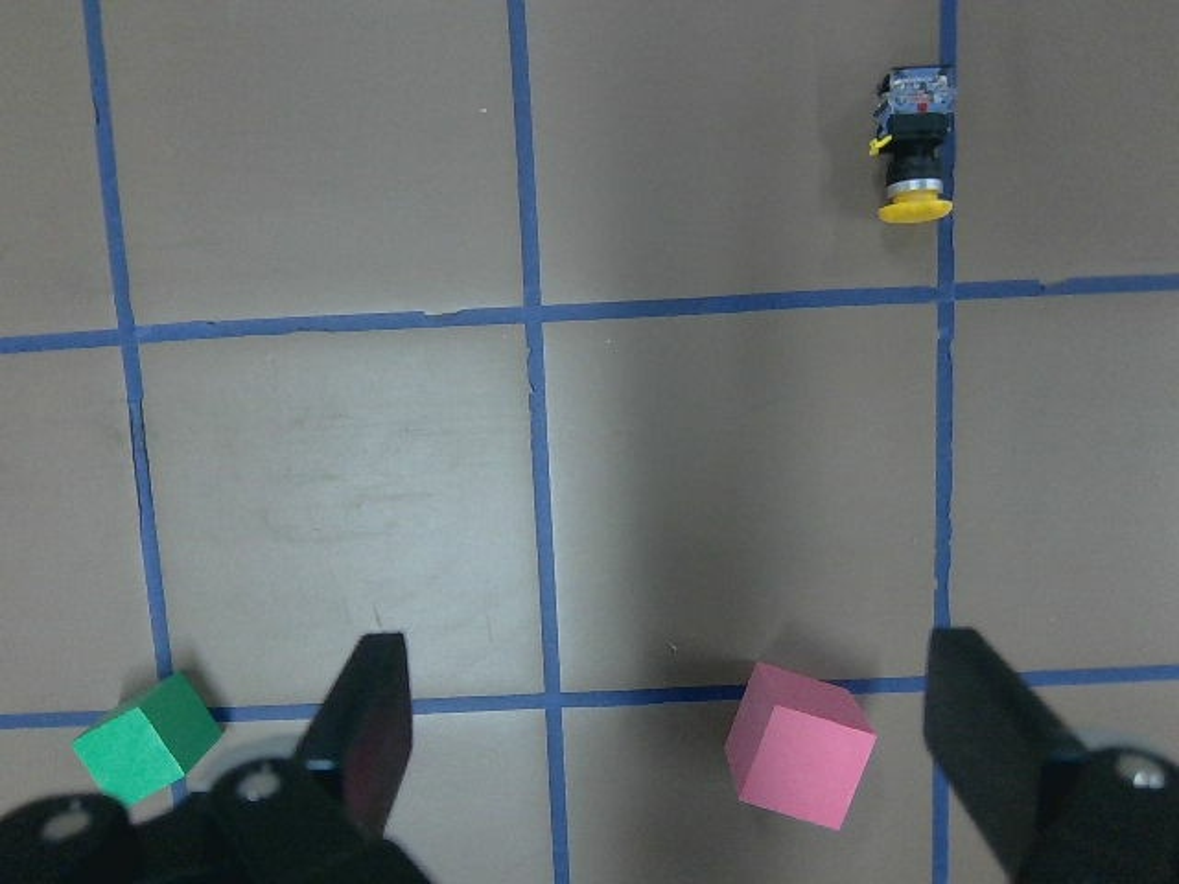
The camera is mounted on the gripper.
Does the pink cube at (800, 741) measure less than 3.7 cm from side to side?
No.
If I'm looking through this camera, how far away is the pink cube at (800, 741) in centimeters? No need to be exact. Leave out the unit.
47
